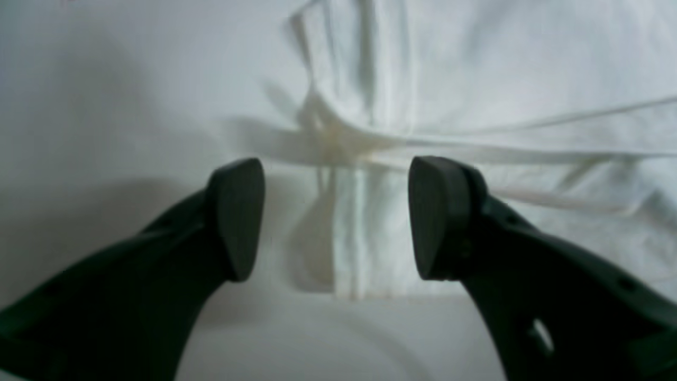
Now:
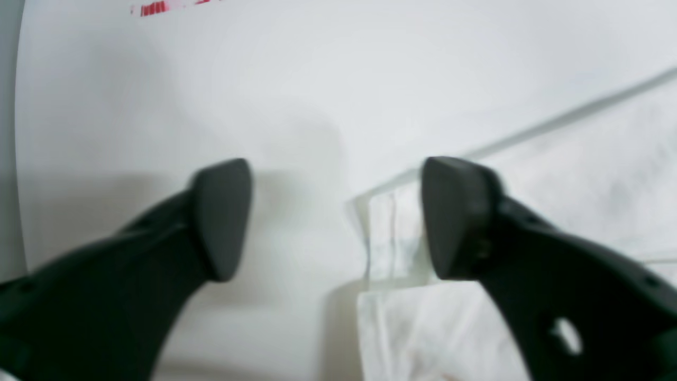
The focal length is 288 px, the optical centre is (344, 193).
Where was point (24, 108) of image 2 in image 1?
out of view
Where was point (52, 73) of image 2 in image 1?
out of view
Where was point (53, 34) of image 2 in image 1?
out of view
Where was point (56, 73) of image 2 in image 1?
out of view
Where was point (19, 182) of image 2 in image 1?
out of view
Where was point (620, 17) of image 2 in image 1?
out of view
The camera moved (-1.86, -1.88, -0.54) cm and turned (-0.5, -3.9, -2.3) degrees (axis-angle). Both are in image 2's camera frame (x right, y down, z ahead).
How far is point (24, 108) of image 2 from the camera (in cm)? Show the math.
Match in image 1: out of view, so can't triangulate
Estimated depth ≈ 26.3 cm
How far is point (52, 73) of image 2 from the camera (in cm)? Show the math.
Match in image 1: out of view, so can't triangulate
Estimated depth ≈ 25.2 cm
